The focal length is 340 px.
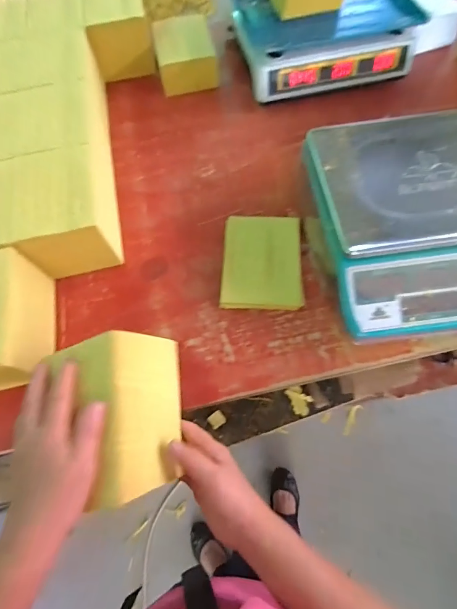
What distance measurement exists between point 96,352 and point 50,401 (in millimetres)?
63

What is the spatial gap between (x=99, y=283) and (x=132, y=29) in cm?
51.3

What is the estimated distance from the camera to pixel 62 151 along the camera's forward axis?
1.673 feet

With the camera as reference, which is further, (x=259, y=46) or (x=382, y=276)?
(x=259, y=46)

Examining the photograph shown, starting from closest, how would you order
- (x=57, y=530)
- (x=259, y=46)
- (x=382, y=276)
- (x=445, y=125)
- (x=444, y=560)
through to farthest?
(x=57, y=530) → (x=382, y=276) → (x=445, y=125) → (x=259, y=46) → (x=444, y=560)

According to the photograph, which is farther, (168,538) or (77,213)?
(168,538)

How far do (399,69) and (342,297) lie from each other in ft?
1.755

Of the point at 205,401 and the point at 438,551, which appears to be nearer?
the point at 205,401

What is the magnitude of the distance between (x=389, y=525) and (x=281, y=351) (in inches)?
39.36

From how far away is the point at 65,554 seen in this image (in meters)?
1.054

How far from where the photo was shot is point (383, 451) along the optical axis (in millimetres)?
1195

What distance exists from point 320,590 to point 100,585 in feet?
3.427

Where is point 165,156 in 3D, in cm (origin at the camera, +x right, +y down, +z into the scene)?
(-12.0, -28.0, 65.4)

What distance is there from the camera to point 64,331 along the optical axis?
51.3 cm

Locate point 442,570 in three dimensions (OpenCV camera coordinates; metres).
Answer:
(0.644, 0.801, 1.039)

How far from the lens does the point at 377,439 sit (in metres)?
1.211

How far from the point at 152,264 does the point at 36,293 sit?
0.171 m

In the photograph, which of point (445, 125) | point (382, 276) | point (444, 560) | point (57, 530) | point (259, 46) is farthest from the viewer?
point (444, 560)

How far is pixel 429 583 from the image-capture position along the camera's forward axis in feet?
3.345

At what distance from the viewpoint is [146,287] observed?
21.25 inches

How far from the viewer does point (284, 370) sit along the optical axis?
468 millimetres

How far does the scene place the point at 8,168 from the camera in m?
0.505

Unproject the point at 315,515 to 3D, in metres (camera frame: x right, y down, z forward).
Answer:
(0.293, 0.713, 1.166)
